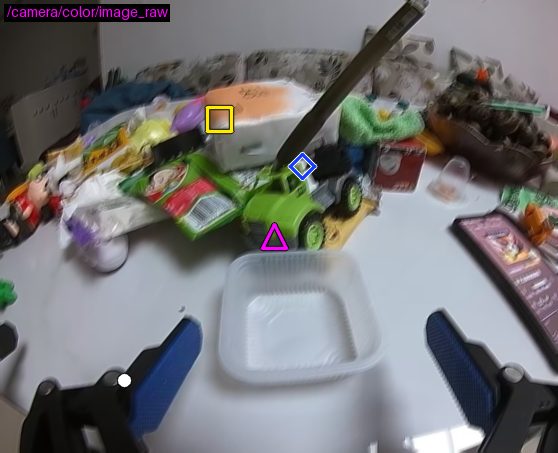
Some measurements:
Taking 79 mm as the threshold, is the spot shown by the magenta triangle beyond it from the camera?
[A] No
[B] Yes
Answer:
[B]
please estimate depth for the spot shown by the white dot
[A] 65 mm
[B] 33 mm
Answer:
[A]
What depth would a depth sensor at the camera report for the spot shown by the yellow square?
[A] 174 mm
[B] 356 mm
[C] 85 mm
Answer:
[A]
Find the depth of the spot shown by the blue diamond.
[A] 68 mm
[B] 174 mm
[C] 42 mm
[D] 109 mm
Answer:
[B]
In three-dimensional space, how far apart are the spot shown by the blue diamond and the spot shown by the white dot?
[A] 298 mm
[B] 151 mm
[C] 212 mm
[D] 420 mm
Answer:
[B]
